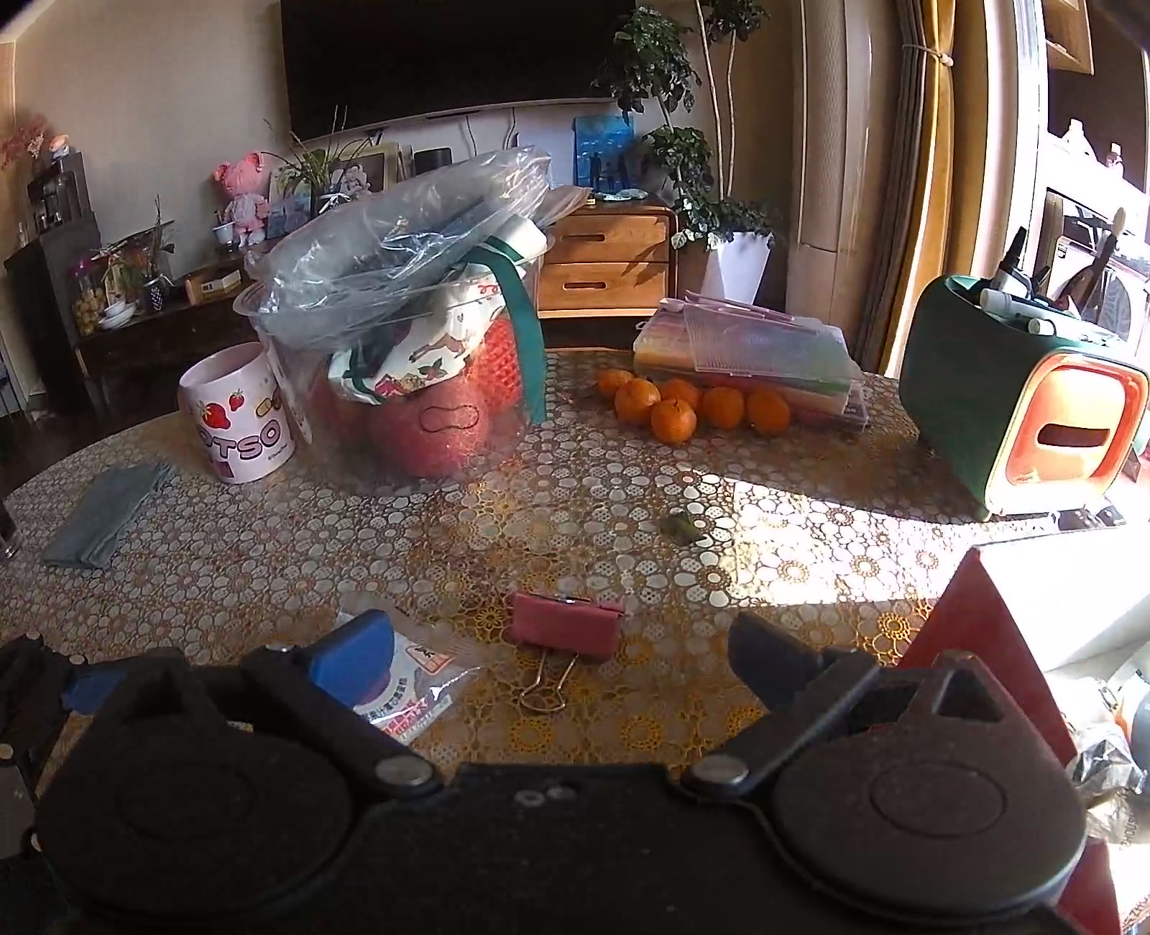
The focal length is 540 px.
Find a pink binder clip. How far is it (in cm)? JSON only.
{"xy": [568, 629], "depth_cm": 24.3}
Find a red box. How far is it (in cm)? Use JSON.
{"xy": [985, 633], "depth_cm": 12.9}
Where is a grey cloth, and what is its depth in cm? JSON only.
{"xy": [108, 514], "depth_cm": 34.0}
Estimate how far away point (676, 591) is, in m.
0.279
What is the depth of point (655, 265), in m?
1.432
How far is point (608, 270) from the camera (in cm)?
145.0
